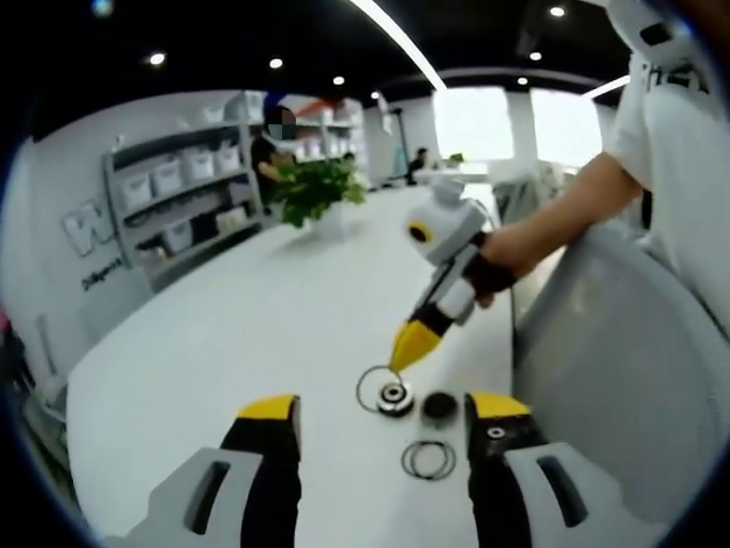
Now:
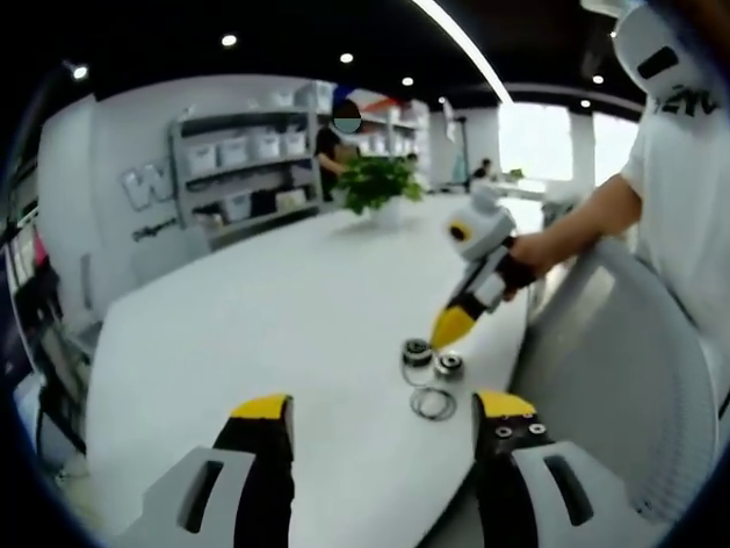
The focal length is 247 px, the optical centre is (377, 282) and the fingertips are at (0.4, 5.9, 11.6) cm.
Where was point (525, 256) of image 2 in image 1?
[500, 255]
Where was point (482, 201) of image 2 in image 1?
[445, 195]
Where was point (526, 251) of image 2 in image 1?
[501, 249]
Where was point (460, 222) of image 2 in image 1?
[419, 221]
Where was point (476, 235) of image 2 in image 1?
[440, 234]
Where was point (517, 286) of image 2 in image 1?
[492, 291]
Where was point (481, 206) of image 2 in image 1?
[443, 200]
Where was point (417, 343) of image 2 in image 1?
[392, 390]
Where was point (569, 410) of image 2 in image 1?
[575, 430]
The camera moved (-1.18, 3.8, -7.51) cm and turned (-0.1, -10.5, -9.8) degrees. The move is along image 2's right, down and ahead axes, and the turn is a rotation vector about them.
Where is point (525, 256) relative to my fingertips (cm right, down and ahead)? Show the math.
Same point in image 1: (500, 255)
Lens distortion: too large to triangulate
Depth ≈ 25.3 cm
Right of the camera ≈ 17.4 cm
Down from the camera ≈ -3.1 cm
From the fingertips = (right, down, depth) − fingertips = (17.4, -3.1, 25.3) − (0.4, 5.9, 11.6) = (17.0, -9.0, 13.7) cm
Would the fingertips close on that exact spot? no
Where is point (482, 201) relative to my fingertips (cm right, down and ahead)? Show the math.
Same point in image 1: (445, 195)
Lens distortion: too large to triangulate
Depth ≈ 25.1 cm
Right of the camera ≈ 11.9 cm
Down from the camera ≈ -9.1 cm
From the fingertips = (right, down, depth) − fingertips = (11.9, -9.1, 25.1) − (0.4, 5.9, 11.6) = (11.5, -15.0, 13.5) cm
Would the fingertips close on that exact spot? no
